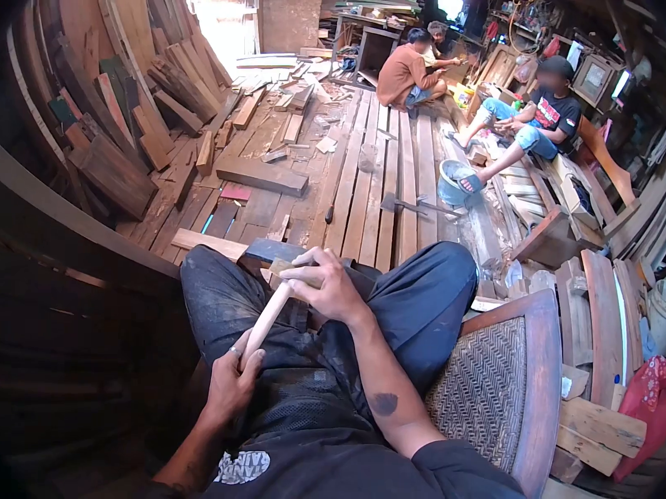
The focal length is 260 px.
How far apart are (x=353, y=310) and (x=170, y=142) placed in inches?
75.83

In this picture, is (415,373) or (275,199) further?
(275,199)

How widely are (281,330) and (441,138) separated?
2.24 m

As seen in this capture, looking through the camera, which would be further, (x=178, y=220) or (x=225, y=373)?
(x=178, y=220)

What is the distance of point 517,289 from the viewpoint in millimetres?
1077

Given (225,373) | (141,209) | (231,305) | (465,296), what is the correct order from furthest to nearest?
(141,209)
(231,305)
(465,296)
(225,373)

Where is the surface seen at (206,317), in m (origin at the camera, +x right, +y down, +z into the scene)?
(-0.278, 0.149, 0.502)

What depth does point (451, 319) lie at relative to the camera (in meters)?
0.41

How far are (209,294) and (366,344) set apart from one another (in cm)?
36.3

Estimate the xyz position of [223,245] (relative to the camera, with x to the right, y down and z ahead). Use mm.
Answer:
(-535, -18, 1178)

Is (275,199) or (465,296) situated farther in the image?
(275,199)

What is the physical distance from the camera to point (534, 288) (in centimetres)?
84.3

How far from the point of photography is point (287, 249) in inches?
21.46

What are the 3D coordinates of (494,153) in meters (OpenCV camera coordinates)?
(1.504, -0.891, 1.915)

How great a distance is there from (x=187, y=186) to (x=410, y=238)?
135.0 centimetres

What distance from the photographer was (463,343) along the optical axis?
0.40 metres

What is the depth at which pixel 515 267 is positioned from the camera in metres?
1.33

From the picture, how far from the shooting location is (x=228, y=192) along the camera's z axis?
4.695 ft

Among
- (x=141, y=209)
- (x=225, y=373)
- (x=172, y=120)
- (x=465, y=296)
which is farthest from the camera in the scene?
(x=172, y=120)

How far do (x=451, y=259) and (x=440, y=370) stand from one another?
21.4 centimetres

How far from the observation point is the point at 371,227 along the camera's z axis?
1228mm

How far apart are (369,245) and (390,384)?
842mm

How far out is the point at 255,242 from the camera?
557 mm
